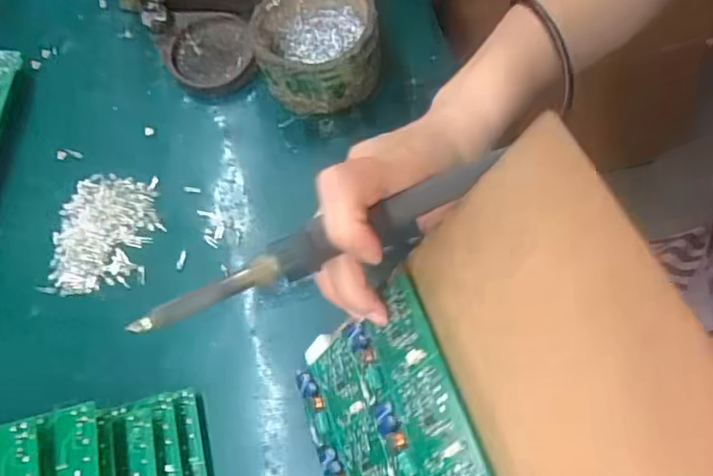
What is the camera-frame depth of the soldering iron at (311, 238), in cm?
24.2
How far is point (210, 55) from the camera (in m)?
0.415
